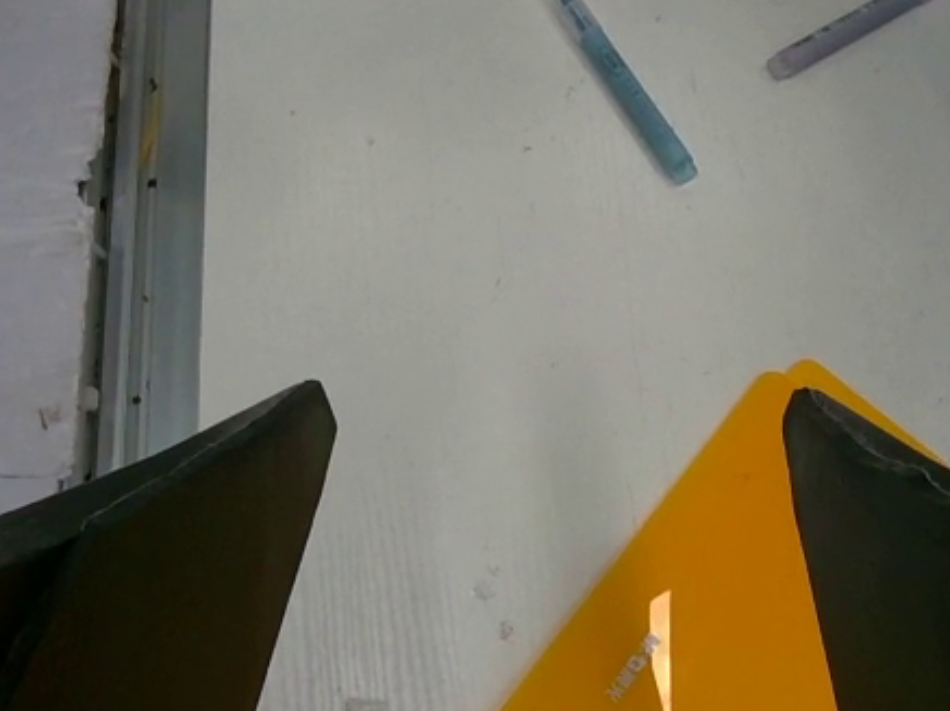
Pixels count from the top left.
1. What's the lateral misalignment of the metal rail at [157, 107] relative to the jaws? (in cm) Digits only. Count right as positive.
-19.1
2. Would the gripper have to move left or right to meet the yellow folder at [722, 651]?
right
3. tcp to the metal rail at [157, 107] along the approach axis, how far
(in cm) Digits only.
23.0
